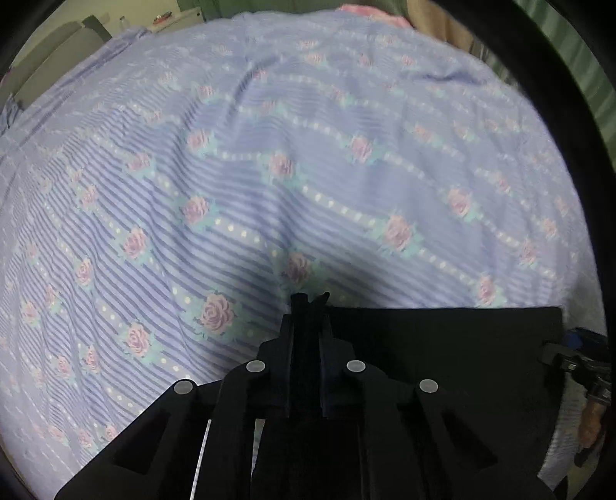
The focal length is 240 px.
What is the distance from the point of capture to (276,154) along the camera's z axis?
0.15 meters

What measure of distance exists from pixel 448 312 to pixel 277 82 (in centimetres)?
24.4

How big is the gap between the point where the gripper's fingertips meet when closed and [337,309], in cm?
2.0

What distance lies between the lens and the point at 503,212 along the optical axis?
151 mm

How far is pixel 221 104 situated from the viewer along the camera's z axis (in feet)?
0.56

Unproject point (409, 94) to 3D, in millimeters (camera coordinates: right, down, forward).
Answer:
(110, -175, 184)

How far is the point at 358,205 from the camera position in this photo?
14.7 cm

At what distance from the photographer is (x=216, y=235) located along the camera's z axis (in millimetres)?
140

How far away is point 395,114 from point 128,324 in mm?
272

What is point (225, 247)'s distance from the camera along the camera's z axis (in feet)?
0.45

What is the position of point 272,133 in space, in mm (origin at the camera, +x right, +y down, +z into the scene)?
(-26, -97, 161)

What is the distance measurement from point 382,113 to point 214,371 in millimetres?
235

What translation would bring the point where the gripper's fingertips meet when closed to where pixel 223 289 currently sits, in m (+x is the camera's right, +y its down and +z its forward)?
(-0.048, -0.018, 0.002)

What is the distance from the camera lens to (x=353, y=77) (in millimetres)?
185

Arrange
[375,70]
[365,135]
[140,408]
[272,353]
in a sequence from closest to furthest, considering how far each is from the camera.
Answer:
[272,353]
[140,408]
[365,135]
[375,70]

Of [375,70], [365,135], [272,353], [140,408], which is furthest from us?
[375,70]

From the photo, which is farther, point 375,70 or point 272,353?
point 375,70

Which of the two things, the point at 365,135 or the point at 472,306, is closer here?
the point at 472,306

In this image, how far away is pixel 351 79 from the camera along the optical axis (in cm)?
18.4

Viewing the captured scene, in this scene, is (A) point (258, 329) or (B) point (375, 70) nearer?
(A) point (258, 329)

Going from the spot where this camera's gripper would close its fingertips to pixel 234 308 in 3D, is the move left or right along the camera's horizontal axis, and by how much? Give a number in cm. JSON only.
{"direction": "left", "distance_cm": 4.0}

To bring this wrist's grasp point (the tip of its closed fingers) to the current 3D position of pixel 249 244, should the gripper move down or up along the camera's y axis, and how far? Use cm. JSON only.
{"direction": "up", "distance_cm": 4.5}

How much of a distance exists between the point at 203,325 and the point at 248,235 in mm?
61

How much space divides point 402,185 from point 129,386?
242 millimetres

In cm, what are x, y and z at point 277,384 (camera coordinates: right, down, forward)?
(-1.0, 4.3, 7.3)

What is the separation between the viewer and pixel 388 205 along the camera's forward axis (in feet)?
0.48

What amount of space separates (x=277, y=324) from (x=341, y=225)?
71 millimetres
